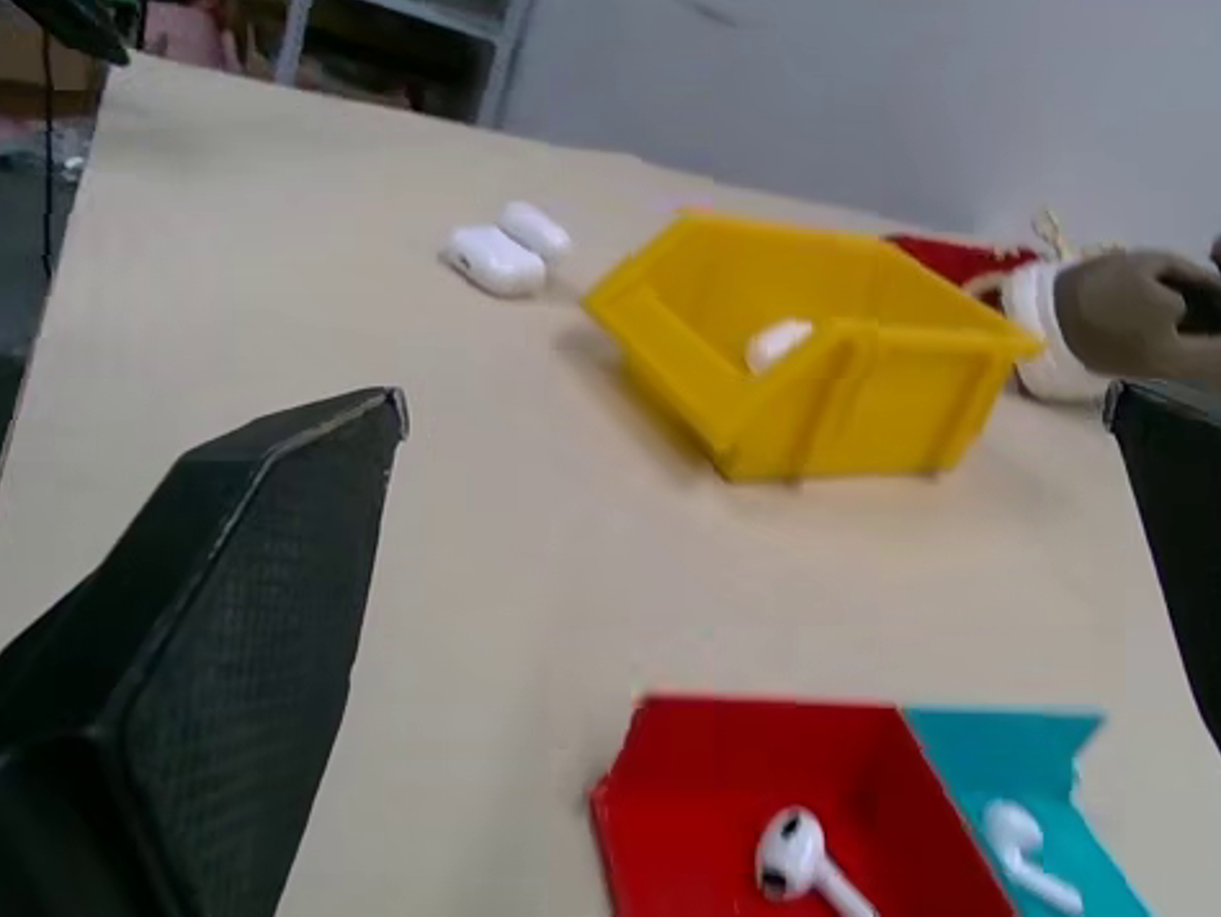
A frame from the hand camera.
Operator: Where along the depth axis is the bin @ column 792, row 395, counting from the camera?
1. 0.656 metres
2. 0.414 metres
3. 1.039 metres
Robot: 2. 0.414 metres
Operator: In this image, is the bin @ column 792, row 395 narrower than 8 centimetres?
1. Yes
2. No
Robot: 2. No
